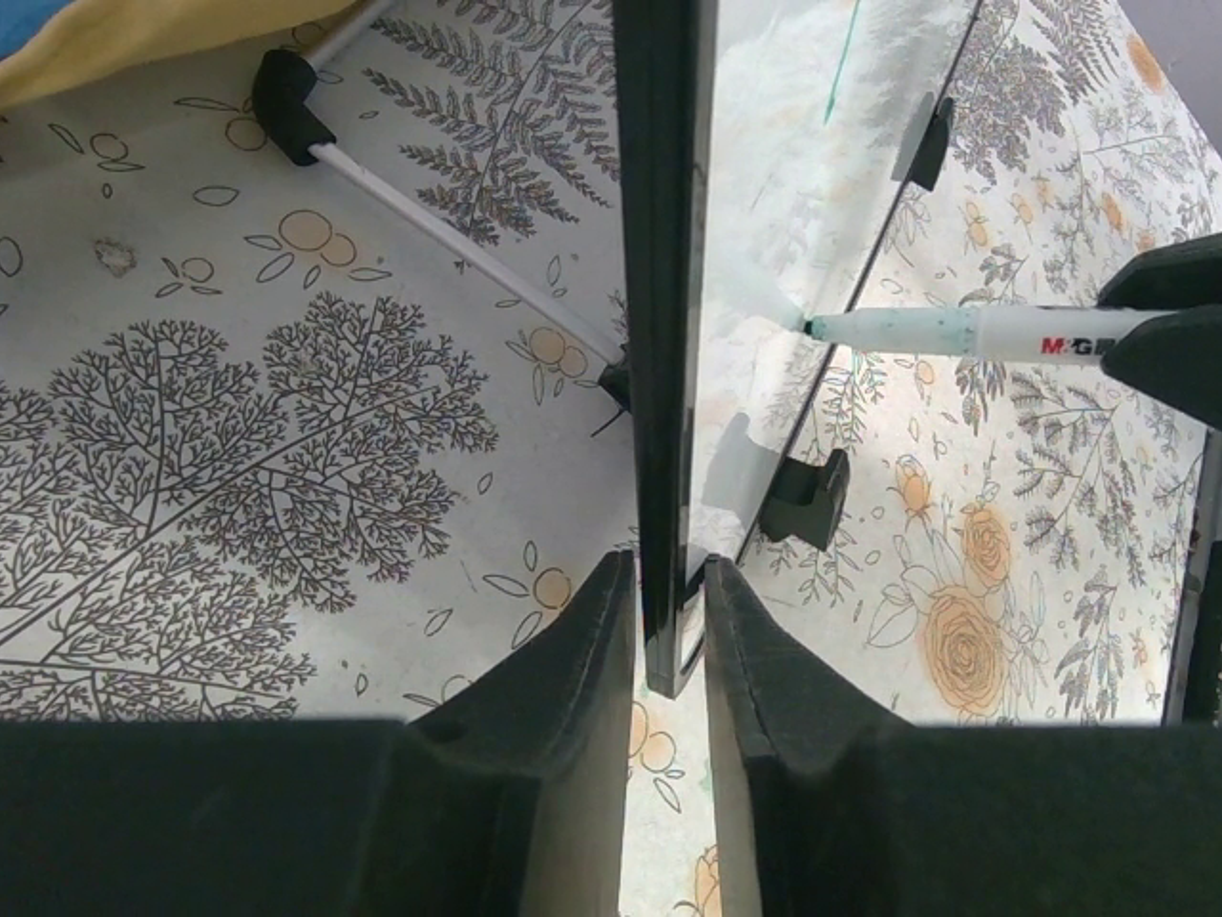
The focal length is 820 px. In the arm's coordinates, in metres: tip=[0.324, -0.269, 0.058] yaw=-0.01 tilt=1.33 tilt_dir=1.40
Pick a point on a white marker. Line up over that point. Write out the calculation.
White marker: at (1003, 333)
Spot straight below the gripper: (554, 621)
Error right in the image ≈ 0.036 m
Error up in the image ≈ 0.036 m
Image right, in the arm's axes = (cos(yaw), sin(yaw)) = (cos(-0.01), sin(-0.01)) = (1.000, -0.010)
Image up, in the arm's axes = (-sin(yaw), cos(yaw)) = (0.010, 1.000)
Move = error right × image right + error up × image up = 0.036 × (1.000, -0.010) + 0.036 × (0.010, 1.000) = (0.036, 0.036) m
New position = tip + move = (0.324, -0.269) + (0.036, 0.036) = (0.360, -0.233) m
Distance to move = √(0.036² + 0.036²) = 0.051 m
Lined up before moving (within 0.02 m)? 0.051 ≥ 0.02, so no
